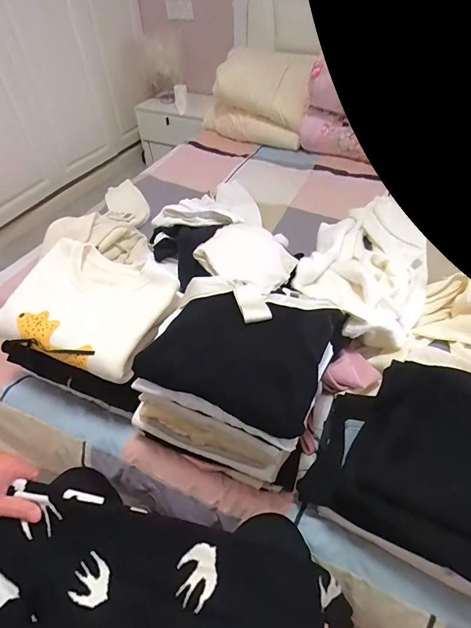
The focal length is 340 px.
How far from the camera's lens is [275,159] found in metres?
1.554

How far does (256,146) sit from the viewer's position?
5.387 feet

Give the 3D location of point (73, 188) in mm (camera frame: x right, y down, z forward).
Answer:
(-917, -710, 1940)

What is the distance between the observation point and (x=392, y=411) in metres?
0.507

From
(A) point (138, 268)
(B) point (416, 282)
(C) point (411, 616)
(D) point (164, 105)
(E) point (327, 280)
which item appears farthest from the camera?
(D) point (164, 105)

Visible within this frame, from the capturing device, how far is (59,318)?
605 millimetres

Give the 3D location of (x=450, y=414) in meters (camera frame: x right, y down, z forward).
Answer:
(0.291, 0.136, 0.465)

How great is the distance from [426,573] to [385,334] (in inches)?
16.61

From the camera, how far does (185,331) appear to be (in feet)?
1.742

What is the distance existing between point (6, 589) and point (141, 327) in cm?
36.2

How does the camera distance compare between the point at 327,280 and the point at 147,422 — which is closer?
the point at 147,422

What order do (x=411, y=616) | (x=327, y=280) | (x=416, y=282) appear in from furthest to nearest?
1. (x=416, y=282)
2. (x=327, y=280)
3. (x=411, y=616)

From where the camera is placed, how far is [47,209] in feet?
6.014

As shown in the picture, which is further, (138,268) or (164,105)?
(164,105)

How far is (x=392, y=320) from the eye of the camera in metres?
0.792

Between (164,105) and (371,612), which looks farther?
(164,105)

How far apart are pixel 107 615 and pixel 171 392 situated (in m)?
0.245

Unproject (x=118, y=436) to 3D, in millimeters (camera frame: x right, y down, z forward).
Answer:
(-215, 223, 627)

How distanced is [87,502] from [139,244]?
0.832m

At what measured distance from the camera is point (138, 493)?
2.066 ft

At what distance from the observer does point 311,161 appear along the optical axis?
60.37 inches

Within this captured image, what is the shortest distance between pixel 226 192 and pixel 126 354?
0.913 meters

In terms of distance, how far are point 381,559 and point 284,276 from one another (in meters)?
0.574
